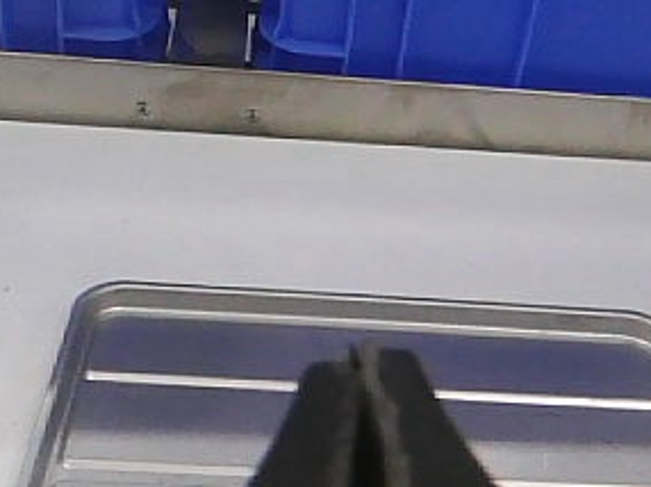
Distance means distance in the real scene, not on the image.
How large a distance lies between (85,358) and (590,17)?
31.2cm

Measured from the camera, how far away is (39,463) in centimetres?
37.0

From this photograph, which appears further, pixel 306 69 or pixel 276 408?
pixel 306 69

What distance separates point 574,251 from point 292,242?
13.0 centimetres

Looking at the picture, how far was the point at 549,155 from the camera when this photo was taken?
0.602 meters

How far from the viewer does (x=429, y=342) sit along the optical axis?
0.445 m

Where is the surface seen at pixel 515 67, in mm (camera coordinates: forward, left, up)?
(586, -101, 93)

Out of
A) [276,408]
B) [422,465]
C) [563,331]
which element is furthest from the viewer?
[563,331]

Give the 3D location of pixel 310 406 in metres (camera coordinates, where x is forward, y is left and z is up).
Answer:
(0.103, 0.001, -0.014)

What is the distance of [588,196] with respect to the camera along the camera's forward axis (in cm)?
56.3

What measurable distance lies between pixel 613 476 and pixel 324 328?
0.122 meters

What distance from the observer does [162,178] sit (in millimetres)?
540

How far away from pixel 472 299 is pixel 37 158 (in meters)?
0.223

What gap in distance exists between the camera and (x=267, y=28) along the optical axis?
585mm

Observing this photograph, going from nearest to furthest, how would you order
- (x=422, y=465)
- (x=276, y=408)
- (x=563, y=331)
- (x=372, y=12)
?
(x=422, y=465) → (x=276, y=408) → (x=563, y=331) → (x=372, y=12)

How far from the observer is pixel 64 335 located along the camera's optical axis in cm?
43.3

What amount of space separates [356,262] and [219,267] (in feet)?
0.197

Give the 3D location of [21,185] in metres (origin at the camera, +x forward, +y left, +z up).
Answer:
(0.522, 0.141, 0.027)

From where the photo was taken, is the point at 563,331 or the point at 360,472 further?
the point at 563,331

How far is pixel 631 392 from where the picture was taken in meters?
0.429

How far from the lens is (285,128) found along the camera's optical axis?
59.3cm

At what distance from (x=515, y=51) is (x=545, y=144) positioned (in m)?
0.056

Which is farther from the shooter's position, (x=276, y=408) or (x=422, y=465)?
(x=276, y=408)
